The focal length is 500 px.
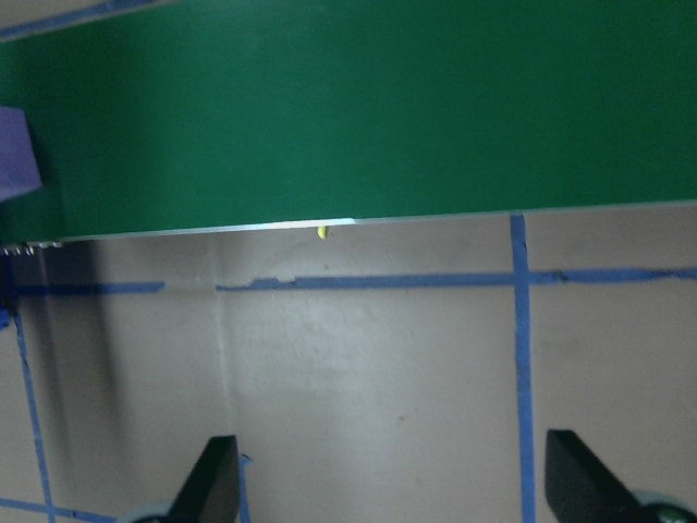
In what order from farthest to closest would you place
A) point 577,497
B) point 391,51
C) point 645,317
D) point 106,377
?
point 106,377, point 645,317, point 391,51, point 577,497

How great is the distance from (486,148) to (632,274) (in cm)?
14.0

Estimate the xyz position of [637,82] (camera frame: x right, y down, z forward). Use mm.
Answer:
(150, -94, 265)

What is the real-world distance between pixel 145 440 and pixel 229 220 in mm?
267

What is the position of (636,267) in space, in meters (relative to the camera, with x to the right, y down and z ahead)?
(0.189, 0.004, 0.335)

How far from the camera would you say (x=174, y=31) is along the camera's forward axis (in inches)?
13.20

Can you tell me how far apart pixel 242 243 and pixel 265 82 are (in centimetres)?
14.2

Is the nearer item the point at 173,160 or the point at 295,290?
the point at 173,160

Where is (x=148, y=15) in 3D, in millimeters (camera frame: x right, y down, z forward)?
(-138, -165, 339)

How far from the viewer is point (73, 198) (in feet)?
1.242

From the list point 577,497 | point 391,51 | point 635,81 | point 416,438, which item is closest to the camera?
point 577,497

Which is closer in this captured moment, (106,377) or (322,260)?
(322,260)

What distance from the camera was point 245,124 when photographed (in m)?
0.330

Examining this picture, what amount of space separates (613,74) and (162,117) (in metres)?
0.282

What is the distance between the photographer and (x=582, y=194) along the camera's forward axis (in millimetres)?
278

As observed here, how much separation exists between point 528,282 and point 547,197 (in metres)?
0.090

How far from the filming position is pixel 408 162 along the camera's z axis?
0.304m

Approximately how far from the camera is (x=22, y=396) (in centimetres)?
51.8

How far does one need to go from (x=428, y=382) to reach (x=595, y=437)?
0.122m

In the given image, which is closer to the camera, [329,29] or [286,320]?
[329,29]

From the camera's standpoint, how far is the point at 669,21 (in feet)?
0.843

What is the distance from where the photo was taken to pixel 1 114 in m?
0.367

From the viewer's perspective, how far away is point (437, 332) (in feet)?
1.249
